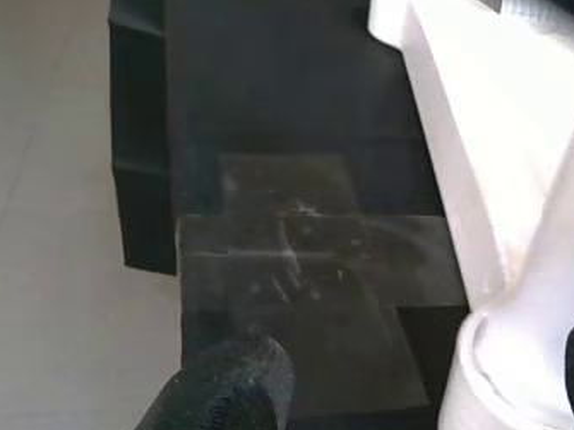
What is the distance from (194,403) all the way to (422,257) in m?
0.213

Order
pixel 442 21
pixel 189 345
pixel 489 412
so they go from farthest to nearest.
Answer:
pixel 442 21 > pixel 189 345 > pixel 489 412

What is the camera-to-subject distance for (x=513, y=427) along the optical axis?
171mm

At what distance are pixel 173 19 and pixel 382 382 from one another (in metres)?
0.306

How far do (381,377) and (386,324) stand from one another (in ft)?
0.082

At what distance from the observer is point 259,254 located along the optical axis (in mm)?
275

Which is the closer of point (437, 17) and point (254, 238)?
point (254, 238)

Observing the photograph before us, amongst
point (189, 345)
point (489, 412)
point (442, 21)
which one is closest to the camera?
point (489, 412)

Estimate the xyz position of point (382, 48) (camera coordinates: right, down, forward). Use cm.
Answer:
(6.3, -10.6, 44.9)

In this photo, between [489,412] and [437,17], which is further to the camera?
[437,17]

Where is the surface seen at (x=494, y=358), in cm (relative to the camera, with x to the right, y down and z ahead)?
(5.5, 3.8, 17.7)

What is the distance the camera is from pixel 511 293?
177mm

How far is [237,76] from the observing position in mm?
399

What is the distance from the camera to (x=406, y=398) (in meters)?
0.220

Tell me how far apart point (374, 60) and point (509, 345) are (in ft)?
0.952

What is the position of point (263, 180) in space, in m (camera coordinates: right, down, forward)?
(-0.009, -0.015, 0.316)

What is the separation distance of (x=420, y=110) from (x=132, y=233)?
70.9 centimetres

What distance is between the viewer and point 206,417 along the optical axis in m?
0.074

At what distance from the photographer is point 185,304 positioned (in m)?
0.251

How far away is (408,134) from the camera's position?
1.186ft

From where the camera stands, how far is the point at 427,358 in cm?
23.5

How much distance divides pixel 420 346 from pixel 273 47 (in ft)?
0.823

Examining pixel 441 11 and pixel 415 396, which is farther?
pixel 441 11
